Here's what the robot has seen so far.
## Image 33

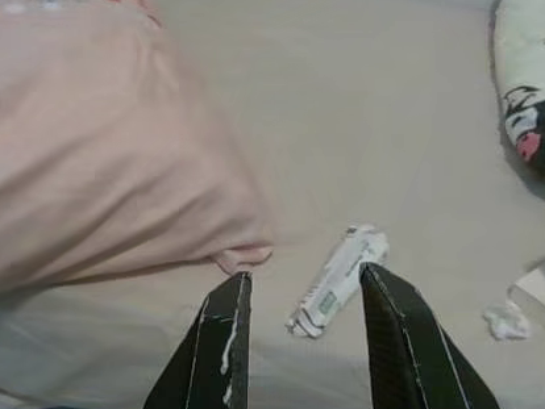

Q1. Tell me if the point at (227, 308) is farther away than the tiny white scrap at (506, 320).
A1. No

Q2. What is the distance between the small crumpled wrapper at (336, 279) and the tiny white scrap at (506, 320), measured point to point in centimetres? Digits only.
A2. 14.6

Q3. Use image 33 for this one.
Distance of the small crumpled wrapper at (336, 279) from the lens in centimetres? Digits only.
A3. 48.0

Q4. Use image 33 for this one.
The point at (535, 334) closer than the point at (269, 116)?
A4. Yes

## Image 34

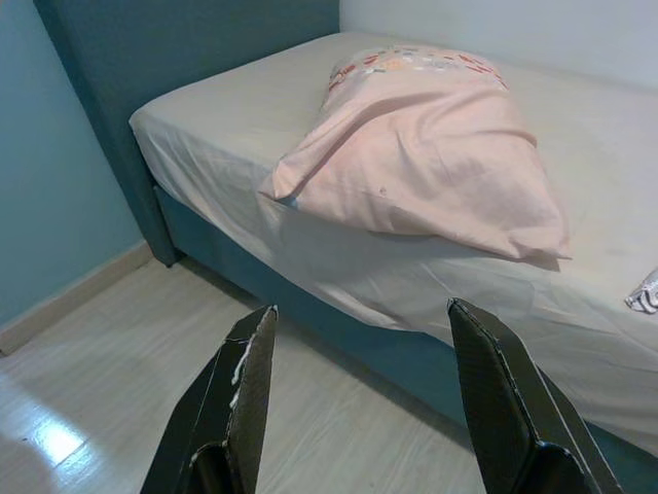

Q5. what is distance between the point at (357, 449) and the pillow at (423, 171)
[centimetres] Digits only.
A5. 55.1

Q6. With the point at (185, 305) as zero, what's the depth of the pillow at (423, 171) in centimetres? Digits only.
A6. -52.9

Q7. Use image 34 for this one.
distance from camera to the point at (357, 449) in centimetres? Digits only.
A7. 79.2

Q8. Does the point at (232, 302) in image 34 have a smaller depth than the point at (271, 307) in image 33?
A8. No

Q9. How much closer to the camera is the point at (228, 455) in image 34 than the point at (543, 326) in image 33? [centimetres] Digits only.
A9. 38.8

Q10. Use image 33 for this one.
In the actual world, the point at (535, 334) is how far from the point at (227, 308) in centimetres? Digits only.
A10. 43.1

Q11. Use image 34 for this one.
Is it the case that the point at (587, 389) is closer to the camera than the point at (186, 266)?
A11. Yes

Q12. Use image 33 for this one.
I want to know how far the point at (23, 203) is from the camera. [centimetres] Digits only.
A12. 42.1

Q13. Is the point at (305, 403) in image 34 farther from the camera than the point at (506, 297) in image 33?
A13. Yes

